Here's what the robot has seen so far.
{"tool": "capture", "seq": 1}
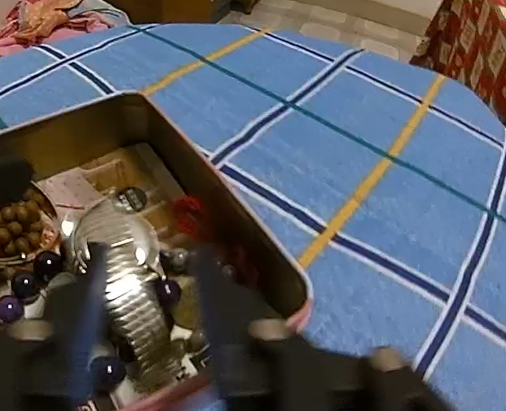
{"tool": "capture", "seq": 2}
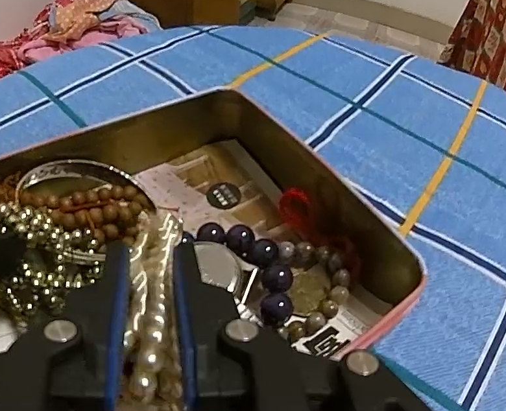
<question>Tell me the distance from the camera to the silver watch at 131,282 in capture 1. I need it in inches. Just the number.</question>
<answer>5.1</answer>
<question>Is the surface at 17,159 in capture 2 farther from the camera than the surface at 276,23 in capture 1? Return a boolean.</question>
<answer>false</answer>
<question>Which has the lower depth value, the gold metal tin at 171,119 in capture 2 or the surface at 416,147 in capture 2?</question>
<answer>gold metal tin at 171,119 in capture 2</answer>
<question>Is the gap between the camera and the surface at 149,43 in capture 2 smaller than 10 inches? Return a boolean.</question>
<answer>false</answer>
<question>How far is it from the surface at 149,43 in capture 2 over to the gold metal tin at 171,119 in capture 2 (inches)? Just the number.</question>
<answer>5.9</answer>
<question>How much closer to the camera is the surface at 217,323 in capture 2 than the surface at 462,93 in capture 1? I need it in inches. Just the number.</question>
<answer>8.6</answer>
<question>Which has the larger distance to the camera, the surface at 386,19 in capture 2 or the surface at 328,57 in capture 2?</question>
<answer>surface at 386,19 in capture 2</answer>
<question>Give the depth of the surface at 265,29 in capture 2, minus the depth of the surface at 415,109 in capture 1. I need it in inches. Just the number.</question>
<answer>2.6</answer>
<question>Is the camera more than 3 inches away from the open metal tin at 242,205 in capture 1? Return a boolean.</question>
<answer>true</answer>
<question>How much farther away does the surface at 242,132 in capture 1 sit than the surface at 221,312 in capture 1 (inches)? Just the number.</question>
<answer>6.5</answer>
